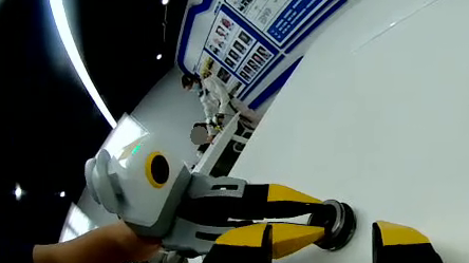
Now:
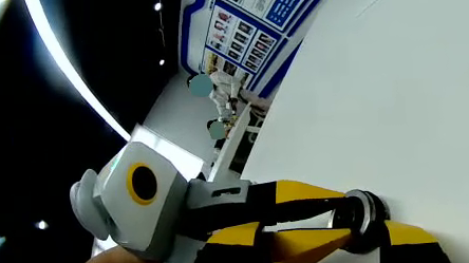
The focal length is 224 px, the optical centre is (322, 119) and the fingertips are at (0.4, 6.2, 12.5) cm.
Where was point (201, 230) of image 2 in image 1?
[200, 216]
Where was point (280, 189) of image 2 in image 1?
[271, 191]
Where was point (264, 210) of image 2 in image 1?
[256, 206]
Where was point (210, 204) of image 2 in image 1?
[210, 195]
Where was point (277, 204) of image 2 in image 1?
[268, 202]
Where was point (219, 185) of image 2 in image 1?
[218, 180]
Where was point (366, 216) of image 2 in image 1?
[337, 220]
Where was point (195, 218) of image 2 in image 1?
[196, 205]
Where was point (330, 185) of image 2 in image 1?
[311, 194]
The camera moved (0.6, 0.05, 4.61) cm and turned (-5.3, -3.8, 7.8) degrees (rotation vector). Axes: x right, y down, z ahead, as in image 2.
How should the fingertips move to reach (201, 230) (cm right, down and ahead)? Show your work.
Match in image 1: (200, 216)
Lens distortion: too large to triangulate
Depth by eye ≈ 14.0 cm
Right of the camera ≈ -9.4 cm
Down from the camera ≈ 8.6 cm
Offset = (right, down, depth) − fingertips = (-9.4, 8.6, 14.0) − (0.4, 6.2, 12.5) = (-9.8, 2.4, 1.5) cm
Between the fingers? no
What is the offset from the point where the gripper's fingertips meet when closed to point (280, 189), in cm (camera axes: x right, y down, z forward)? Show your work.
Match in image 1: (271, 191)
Lens distortion: too large to triangulate
Depth by eye ≈ 14.8 cm
Right of the camera ≈ -2.9 cm
Down from the camera ≈ 4.8 cm
Offset = (right, down, depth) − fingertips = (-2.9, 4.8, 14.8) − (0.4, 6.2, 12.5) = (-3.3, -1.4, 2.3) cm
Between the fingers? no
